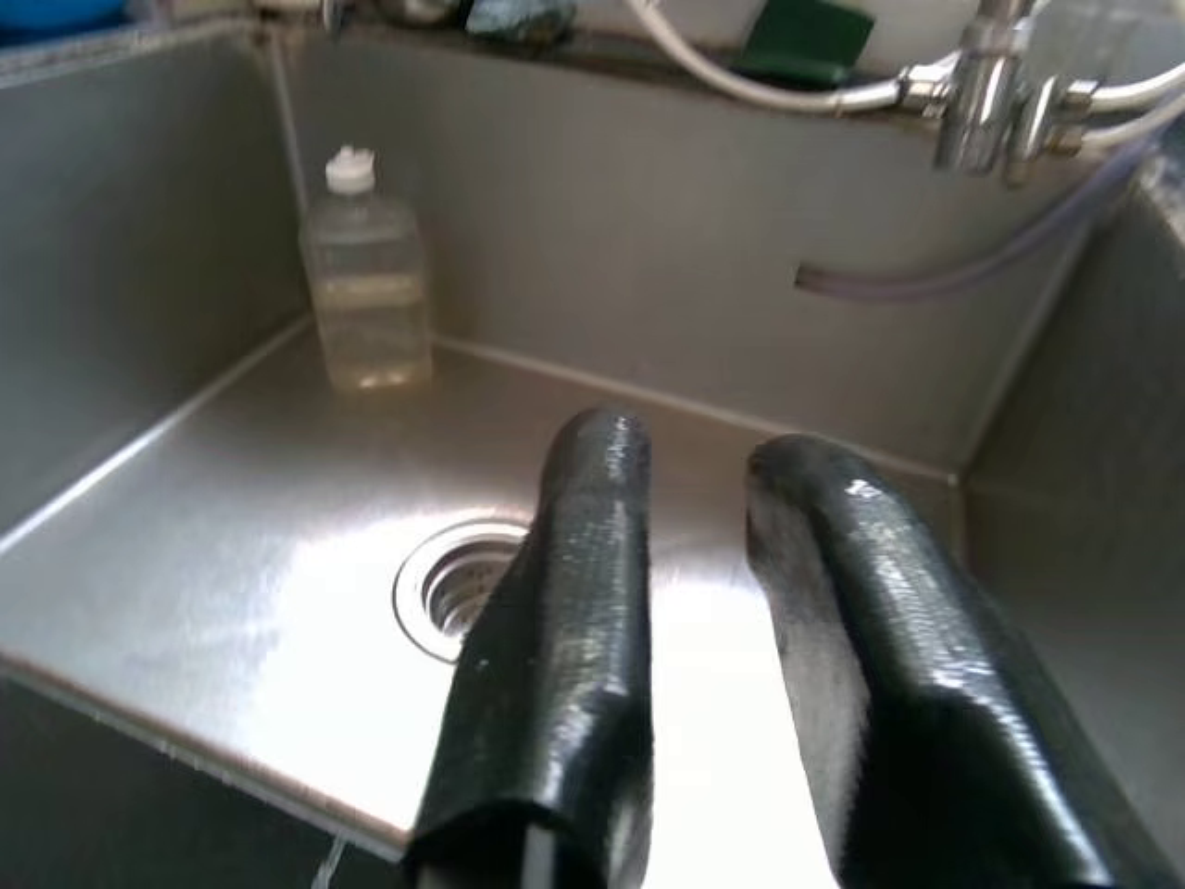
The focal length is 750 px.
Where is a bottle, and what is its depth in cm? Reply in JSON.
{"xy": [363, 250], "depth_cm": 47.4}
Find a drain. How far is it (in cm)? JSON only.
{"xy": [447, 582], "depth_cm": 42.8}
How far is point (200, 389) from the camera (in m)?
0.510
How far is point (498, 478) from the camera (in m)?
0.484
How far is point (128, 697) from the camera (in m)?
0.353
